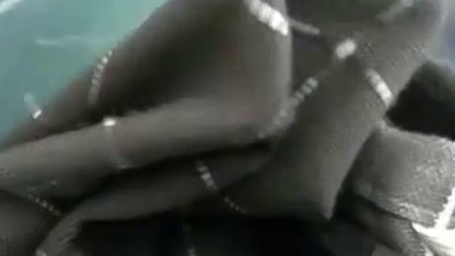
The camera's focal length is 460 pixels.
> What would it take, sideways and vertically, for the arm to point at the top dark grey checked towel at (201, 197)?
left by 0.4cm, then up by 1.5cm
